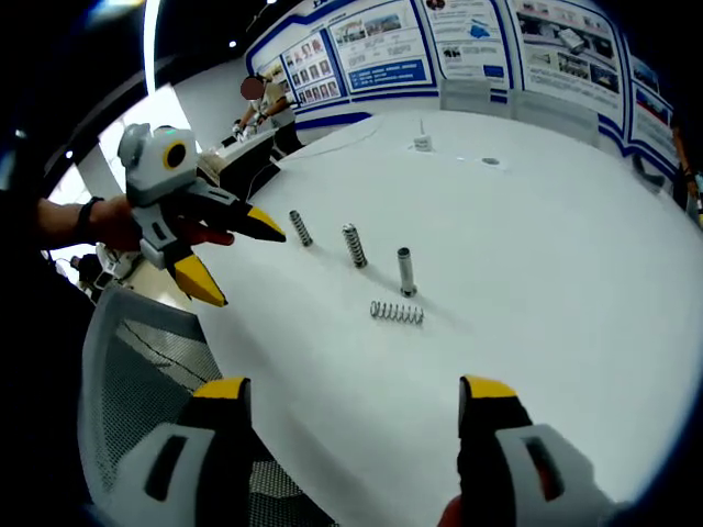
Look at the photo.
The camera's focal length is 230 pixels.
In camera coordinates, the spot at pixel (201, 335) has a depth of three hundred one millimetres.
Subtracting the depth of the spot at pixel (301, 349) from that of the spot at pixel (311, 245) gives one hundred fifteen millimetres.
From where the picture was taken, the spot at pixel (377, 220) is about three hundred thirty-nine millimetres away.
